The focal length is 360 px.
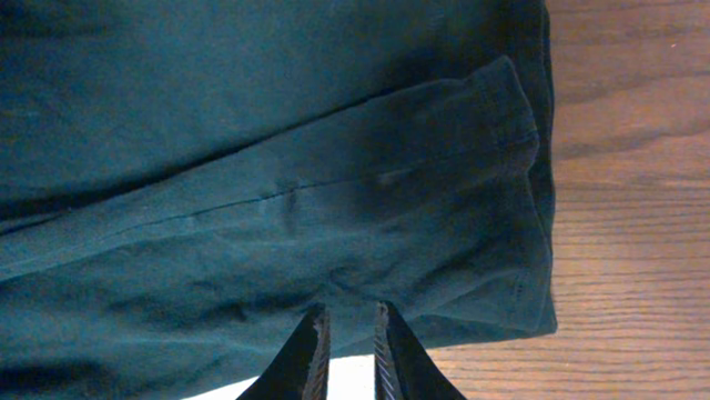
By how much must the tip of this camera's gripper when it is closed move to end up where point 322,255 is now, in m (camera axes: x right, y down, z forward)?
(-0.014, -0.008, 0.074)

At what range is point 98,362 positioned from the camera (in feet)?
0.57

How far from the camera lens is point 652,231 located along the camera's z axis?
164mm

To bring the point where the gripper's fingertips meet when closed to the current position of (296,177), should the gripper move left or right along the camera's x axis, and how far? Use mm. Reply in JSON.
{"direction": "left", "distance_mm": 25}

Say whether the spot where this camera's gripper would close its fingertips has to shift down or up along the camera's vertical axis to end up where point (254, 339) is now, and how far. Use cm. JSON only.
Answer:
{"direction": "down", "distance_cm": 3.1}

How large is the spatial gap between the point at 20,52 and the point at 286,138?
128 millimetres

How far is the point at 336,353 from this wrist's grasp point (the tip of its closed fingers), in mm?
86

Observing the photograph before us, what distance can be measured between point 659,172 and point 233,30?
0.20 m

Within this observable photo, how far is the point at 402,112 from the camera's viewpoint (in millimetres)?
161

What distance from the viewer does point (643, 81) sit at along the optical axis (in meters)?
0.16

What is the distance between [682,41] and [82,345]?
0.31 meters

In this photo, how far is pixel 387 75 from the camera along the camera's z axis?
16.0cm

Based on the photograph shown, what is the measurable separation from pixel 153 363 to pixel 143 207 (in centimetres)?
7.7

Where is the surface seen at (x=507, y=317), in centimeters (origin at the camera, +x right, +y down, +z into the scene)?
(7.3, 5.6, 16.8)

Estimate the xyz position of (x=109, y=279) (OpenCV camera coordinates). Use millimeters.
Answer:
(-116, 39, 170)

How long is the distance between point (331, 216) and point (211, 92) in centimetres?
7.8

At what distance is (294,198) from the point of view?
16.5 centimetres

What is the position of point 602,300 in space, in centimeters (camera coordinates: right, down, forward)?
(11.8, 4.8, 16.8)

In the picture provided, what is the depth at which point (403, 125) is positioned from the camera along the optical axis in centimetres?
16.2

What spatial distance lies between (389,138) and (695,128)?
5.35 inches

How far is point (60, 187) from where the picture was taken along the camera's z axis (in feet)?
0.55

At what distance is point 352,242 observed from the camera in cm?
16.8
